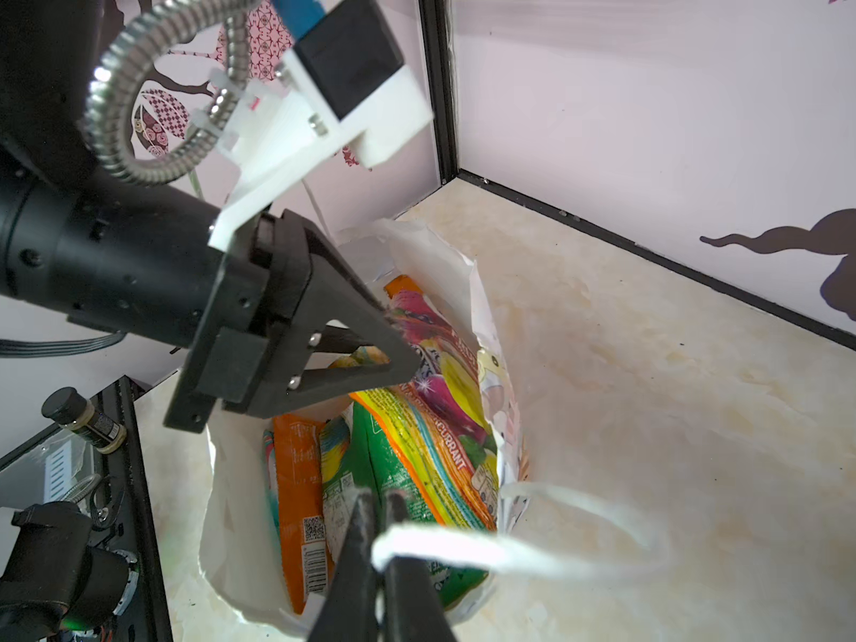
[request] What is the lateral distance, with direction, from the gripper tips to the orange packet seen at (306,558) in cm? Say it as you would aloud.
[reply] Five centimetres to the left.
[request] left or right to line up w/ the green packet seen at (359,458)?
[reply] Left.
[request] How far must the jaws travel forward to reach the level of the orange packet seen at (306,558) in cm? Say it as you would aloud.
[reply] Nine centimetres.
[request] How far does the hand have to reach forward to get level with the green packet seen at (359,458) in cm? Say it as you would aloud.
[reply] Twelve centimetres.
